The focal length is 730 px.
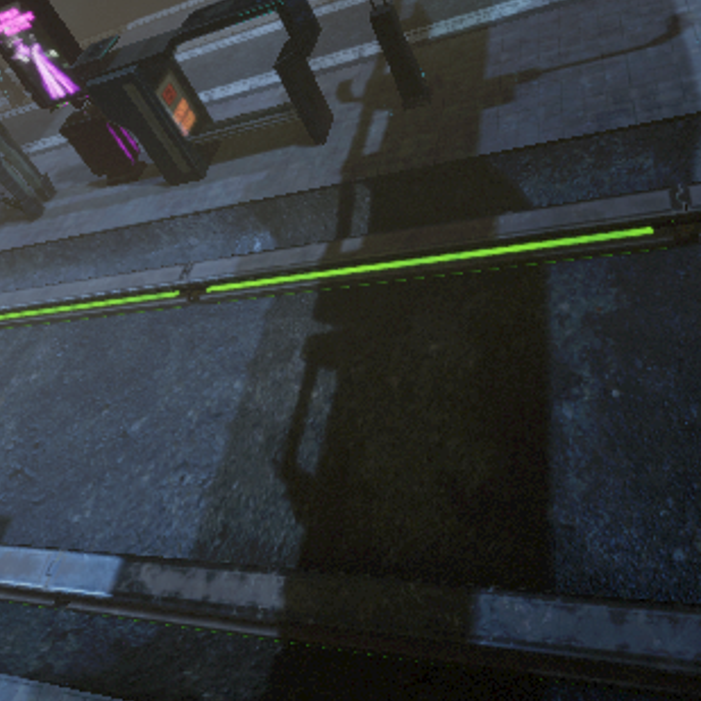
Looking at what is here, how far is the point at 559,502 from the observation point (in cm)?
1093

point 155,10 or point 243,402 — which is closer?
point 243,402

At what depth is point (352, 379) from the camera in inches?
534

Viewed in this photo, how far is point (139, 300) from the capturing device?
1727 cm

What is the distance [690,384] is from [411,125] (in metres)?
7.86

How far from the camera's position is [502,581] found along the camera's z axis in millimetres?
10603

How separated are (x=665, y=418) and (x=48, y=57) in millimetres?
15424

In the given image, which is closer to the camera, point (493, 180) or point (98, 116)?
point (493, 180)

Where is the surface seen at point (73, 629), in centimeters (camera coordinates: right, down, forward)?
(-454, 437, 1245)

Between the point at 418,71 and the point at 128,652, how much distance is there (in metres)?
12.3

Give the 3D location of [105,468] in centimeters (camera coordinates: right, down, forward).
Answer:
(-487, 222, 1458)

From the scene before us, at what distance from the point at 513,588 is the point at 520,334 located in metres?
4.44

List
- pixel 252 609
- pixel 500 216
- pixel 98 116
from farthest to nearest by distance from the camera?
1. pixel 98 116
2. pixel 500 216
3. pixel 252 609

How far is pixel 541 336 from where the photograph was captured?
12.6 meters

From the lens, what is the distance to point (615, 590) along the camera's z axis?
10.1 meters

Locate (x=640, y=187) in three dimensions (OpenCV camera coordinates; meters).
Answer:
(5.17, -3.04, 13.41)

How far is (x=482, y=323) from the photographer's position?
13.2 m

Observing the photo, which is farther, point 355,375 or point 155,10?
point 155,10

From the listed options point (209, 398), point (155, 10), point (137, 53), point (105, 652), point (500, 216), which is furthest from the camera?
point (155, 10)

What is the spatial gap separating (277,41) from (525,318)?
1361cm

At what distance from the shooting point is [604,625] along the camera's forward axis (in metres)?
9.17

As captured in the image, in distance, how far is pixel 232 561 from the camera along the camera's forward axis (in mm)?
12277

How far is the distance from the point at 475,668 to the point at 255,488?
451cm
